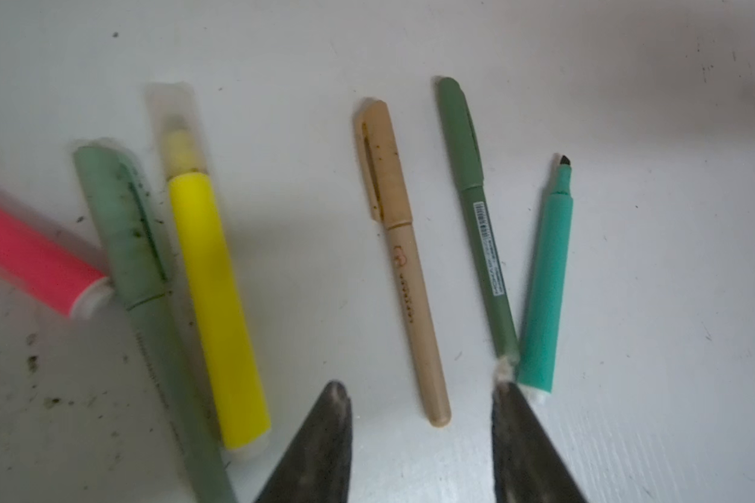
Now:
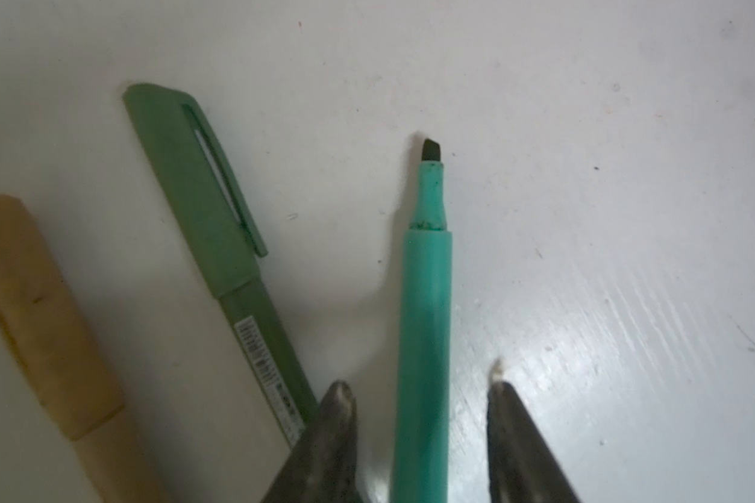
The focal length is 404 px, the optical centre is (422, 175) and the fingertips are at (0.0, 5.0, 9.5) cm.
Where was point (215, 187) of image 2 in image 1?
[471, 137]
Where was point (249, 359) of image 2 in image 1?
[476, 223]
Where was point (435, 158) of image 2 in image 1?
[567, 164]
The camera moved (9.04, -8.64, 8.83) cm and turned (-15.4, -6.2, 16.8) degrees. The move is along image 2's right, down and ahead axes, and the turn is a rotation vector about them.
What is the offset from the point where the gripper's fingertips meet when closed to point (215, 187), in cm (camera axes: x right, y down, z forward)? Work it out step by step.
Match in image 1: (471, 137)
Lens distortion: small
Without the rotation = (471, 137) rotated by (15.4, 6.2, -16.8) degrees = (490, 1)
Shift in x = 490 - 215 = 275 px
Pixels from centre = 490 - 422 = 68 px
Depth = (focal length × move right - pixels from centre × move ahead) / shift = (404 × 9.04 - 68 × 8.83) / 275 = (3652.16 - 600.44) / 275 = 3051.72 / 275 = 11.1 cm
Right of the camera = (x - centre x) × depth / focal length = (215 - 422) × 11.1 / 404 = -5.7 cm
Down from the camera = (y - centre y) × depth / focal length = (187 - 175) × 11.1 / 404 = 0.3 cm
Offset = (right, down, depth) - fingertips = (-5.7, 0.3, 11.1) - (0.0, 5.0, 9.5) = (-5.7, -4.7, 1.6) cm
Between the fingers? no
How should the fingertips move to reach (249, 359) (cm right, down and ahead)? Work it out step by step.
Match in image 1: (476, 223)
Lens distortion: small
Without the rotation = (476, 223) rotated by (15.4, 6.2, -16.8) degrees = (518, 90)
Shift in x = 518 - 249 = 269 px
Pixels from centre = 518 - 422 = 96 px
Depth = (focal length × move right - pixels from centre × move ahead) / shift = (404 × 9.04 - 96 × 8.83) / 269 = (3652.16 - 847.68) / 269 = 2804.48 / 269 = 10.4 cm
Right of the camera ≈ -4.5 cm
Down from the camera ≈ 4.4 cm
Offset = (right, down, depth) - fingertips = (-4.5, 4.4, 10.4) - (0.0, 5.0, 9.5) = (-4.5, -0.6, 0.9) cm
Between the fingers? maybe
